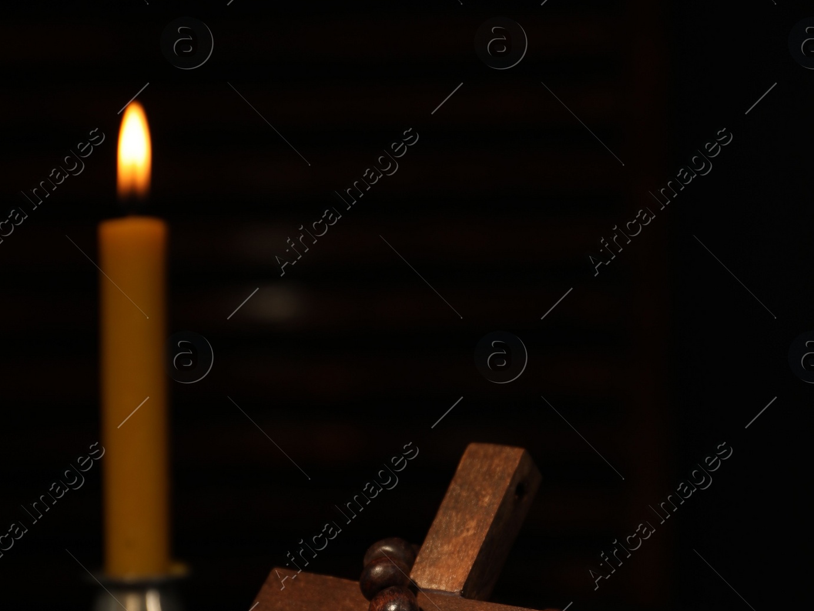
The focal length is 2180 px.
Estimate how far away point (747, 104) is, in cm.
80.4
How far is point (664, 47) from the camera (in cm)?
82.4
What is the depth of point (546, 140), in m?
0.836
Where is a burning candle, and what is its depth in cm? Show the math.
Location: (133, 369)
Edges: (133, 102), (137, 576)
Apparent size = √((137 − 133)² + (576 − 102)²) = 474 px
Real size ≈ 14.7 cm
Depth = focal length × real size ÷ apparent size = 2180 × 14.7 ÷ 474 = 67.6 cm
